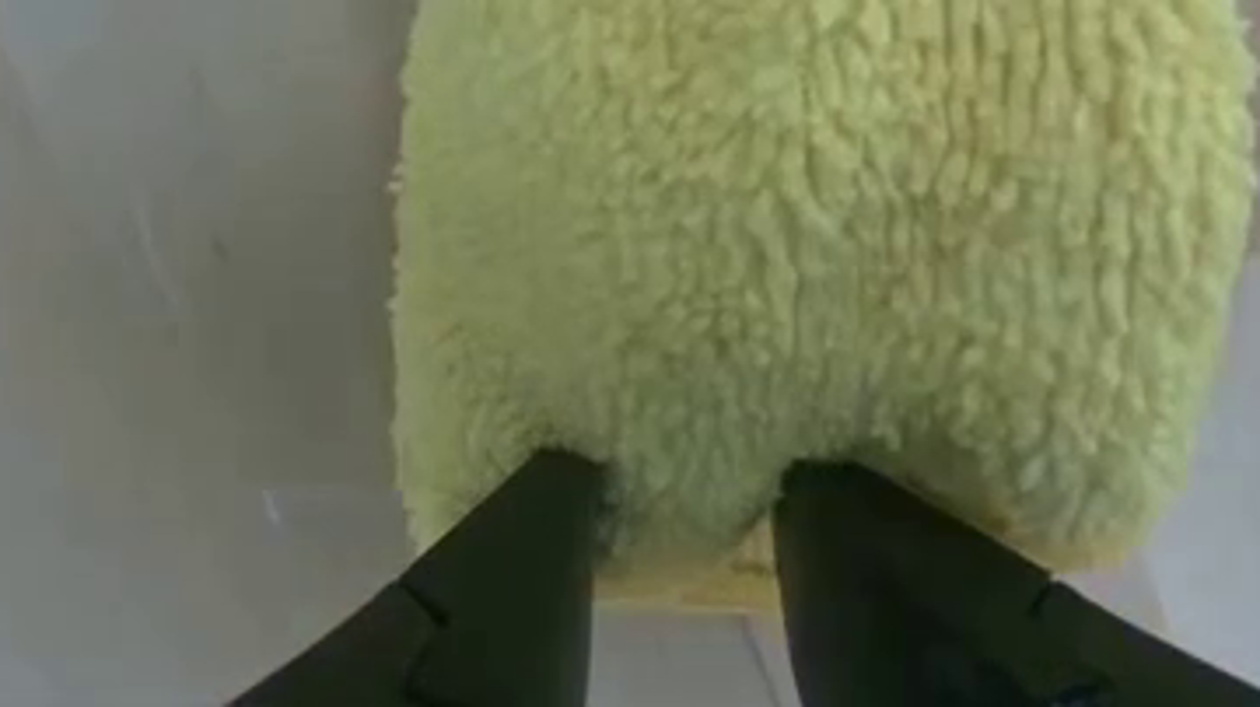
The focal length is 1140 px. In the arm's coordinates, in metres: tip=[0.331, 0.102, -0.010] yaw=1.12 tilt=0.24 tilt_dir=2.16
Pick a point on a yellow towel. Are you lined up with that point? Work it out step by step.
Yellow towel: pixel (831, 138)
Spot straight below the gripper: (683, 478)
Gap right in the image ≈ 0.008 m
Gap up in the image ≈ 0.033 m
Image right, in the arm's axes = (cos(yaw), sin(yaw)) = (cos(1.12), sin(1.12)) = (0.436, 0.900)
Image up, in the arm's axes = (-sin(yaw), cos(yaw)) = (-0.900, 0.436)
Move = gap right × image right + gap up × image up = 0.008 × (0.436, 0.900) + 0.033 × (-0.900, 0.436) = (-0.026, 0.022) m
New position = tip + move = (0.331, 0.102) + (-0.026, 0.022) = (0.305, 0.124) m
Length of the move = √((-0.026)² + 0.022²) = 0.034 m
Lined up (within 0.02 m)? 0.034 ≥ 0.02, so no
